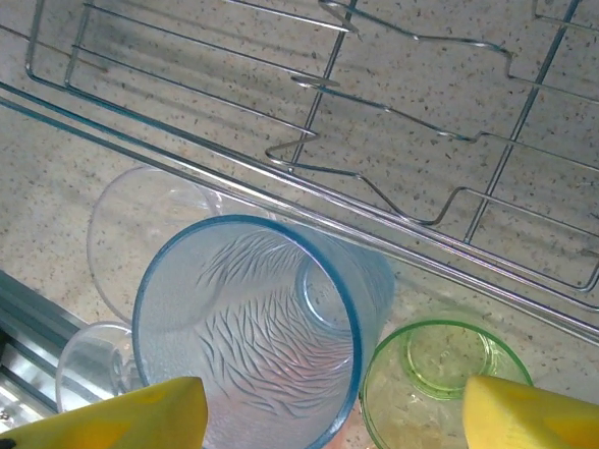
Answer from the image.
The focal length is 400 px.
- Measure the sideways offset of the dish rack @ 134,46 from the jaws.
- 14.9 centimetres left
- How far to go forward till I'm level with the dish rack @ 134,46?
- 26.9 centimetres
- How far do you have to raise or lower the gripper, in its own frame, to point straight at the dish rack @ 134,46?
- 7.7 centimetres up
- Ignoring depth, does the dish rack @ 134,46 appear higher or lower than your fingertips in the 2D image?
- higher
